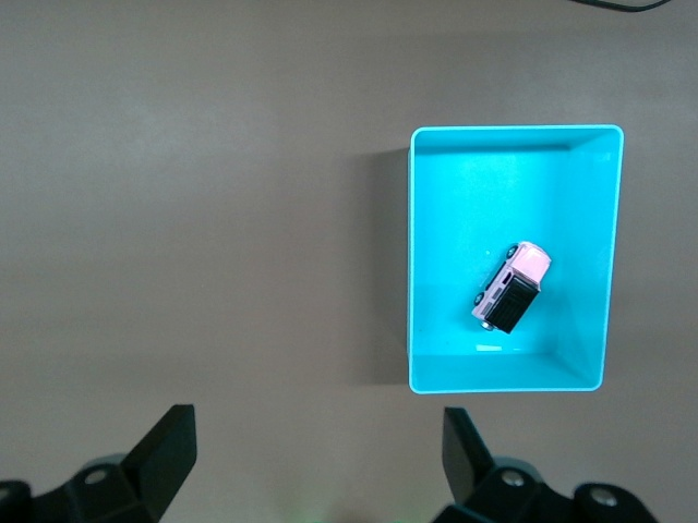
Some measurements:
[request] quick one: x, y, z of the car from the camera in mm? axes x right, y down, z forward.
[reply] 190, 41, 514
